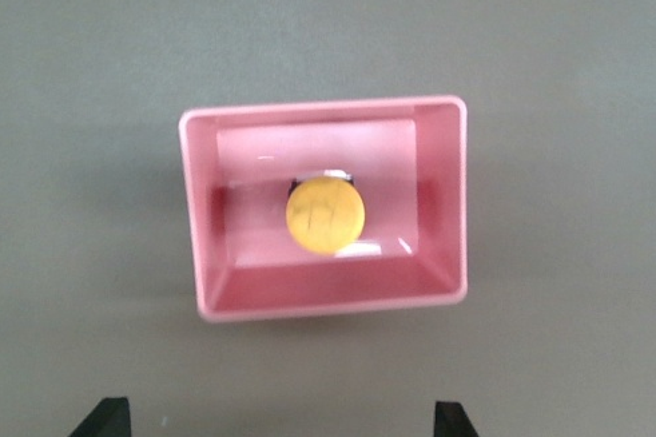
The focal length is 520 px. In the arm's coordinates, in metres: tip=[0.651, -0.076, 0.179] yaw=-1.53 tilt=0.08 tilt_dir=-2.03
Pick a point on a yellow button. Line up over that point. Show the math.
Yellow button: at (325, 211)
Going straight down, the gripper lands at: (283, 305)
Offset right in the image ≈ 0.021 m
Offset up in the image ≈ 0.052 m
Image right, in the arm's axes = (cos(yaw), sin(yaw)) = (cos(-1.53), sin(-1.53)) = (0.041, -0.999)
Image up, in the arm's axes = (-sin(yaw), cos(yaw)) = (0.999, 0.041)
Move = offset right × image right + offset up × image up = 0.021 × (0.041, -0.999) + 0.052 × (0.999, 0.041) = (0.053, -0.019) m
New position = tip + move = (0.651, -0.076) + (0.053, -0.019) = (0.704, -0.095) m
Distance to move = √(0.053² + (-0.019)²) = 0.056 m
Lined up before moving (within 0.02 m)? 0.056 ≥ 0.02, so no
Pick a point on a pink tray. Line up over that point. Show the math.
Pink tray: at (402, 144)
Going straight down, the gripper lands at: (283, 305)
Offset right in the image ≈ 0.077 m
Offset up in the image ≈ 0.084 m
Image right, in the arm's axes = (cos(yaw), sin(yaw)) = (cos(-1.53), sin(-1.53)) = (0.041, -0.999)
Image up, in the arm's axes = (-sin(yaw), cos(yaw)) = (0.999, 0.041)
Move = offset right × image right + offset up × image up = 0.077 × (0.041, -0.999) + 0.084 × (0.999, 0.041) = (0.087, -0.073) m
New position = tip + move = (0.651, -0.076) + (0.087, -0.073) = (0.738, -0.149) m
Distance to move = √(0.087² + (-0.073)²) = 0.114 m
Lined up before moving (within 0.02 m)? 0.114 ≥ 0.02, so no
